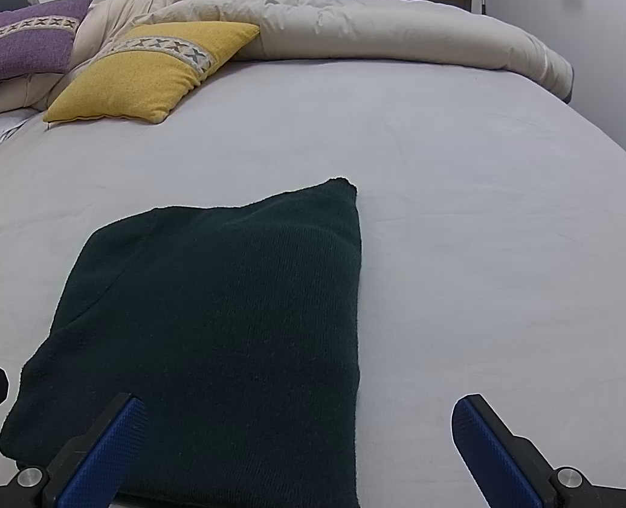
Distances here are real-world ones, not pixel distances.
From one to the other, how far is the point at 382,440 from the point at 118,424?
0.558ft

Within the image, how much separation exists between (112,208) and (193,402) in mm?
316

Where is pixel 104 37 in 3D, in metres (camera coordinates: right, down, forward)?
(-0.636, -0.706, 0.907)

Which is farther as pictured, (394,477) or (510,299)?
(510,299)

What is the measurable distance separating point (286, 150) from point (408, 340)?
0.320 metres

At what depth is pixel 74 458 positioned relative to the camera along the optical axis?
0.064m

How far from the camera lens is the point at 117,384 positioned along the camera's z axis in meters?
0.209

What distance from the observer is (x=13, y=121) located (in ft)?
2.752

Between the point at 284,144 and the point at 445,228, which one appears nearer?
the point at 445,228

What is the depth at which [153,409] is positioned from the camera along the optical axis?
0.197 meters

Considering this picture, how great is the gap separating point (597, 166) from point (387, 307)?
1.459 feet

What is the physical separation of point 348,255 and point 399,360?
8.7 centimetres

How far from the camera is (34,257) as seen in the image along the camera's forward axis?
36.1cm

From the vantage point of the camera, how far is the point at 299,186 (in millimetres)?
418

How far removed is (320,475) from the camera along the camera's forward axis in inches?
6.57

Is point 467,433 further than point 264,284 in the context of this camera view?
No

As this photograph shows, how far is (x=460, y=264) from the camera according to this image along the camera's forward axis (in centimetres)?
31.5

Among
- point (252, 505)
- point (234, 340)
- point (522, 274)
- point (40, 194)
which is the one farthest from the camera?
point (40, 194)

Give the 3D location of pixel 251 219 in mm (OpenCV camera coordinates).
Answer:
(-51, -29, 315)

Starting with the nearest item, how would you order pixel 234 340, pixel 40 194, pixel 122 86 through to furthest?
1. pixel 234 340
2. pixel 40 194
3. pixel 122 86

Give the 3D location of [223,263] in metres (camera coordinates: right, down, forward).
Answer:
(-0.066, 0.006, 0.273)

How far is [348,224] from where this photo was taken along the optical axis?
327 mm

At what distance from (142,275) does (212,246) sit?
2.45 inches
